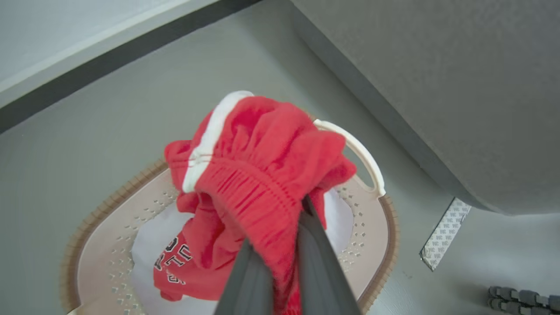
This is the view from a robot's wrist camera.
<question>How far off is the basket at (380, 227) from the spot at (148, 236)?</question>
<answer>About 273 mm.</answer>
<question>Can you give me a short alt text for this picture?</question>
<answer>A dark gripper holds a bunched red garment with a white stripe above a beige basket on a grey floor.</answer>
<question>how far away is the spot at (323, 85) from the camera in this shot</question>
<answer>About 446 mm.</answer>
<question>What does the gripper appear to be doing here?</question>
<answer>It seems to be moving a red garment into or out of a laundry basket.</answer>
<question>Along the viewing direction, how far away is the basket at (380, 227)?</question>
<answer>About 241 mm.</answer>
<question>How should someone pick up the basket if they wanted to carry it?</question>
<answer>Lift it by its handles and keep it level so that nothing falls out.</answer>
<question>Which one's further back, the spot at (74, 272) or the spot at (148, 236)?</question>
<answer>The spot at (148, 236).</answer>
